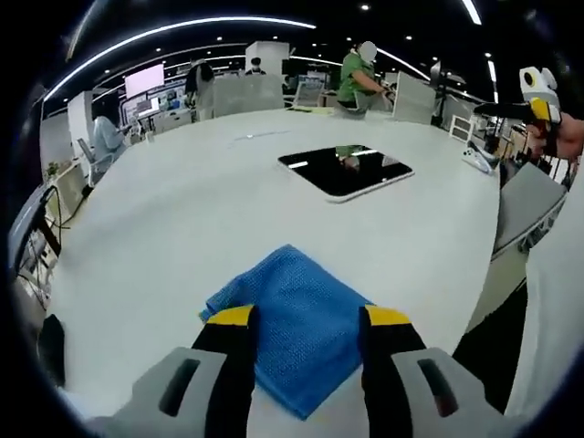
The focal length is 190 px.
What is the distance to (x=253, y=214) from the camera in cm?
21.6

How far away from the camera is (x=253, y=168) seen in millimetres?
315

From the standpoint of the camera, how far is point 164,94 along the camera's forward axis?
137.52 inches

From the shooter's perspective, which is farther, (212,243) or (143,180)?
(143,180)

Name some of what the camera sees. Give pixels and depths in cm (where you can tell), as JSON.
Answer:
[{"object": "blue cleaning cloth", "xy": [290, 310], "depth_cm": 11.6}, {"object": "grey chair", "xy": [525, 209]}, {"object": "white table", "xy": [173, 209], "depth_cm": 22.2}, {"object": "mirror", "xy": [347, 171]}]

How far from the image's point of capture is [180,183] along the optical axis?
0.278 meters

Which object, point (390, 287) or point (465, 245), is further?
point (465, 245)

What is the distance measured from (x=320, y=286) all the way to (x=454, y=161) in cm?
65.1

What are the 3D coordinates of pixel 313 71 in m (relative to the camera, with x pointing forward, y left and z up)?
(4.288, -0.292, 4.365)

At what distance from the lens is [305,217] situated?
0.214m

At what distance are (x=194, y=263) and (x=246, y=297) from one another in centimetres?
7.4

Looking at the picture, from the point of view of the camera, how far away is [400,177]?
306mm

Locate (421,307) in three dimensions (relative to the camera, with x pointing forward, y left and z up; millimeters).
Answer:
(127, -98, -71)

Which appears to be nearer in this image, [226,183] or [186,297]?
[186,297]

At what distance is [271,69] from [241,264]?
5606mm

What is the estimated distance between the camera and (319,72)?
4.363 meters

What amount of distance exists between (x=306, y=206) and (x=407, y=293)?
148 millimetres

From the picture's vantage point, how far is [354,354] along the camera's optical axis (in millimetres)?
97
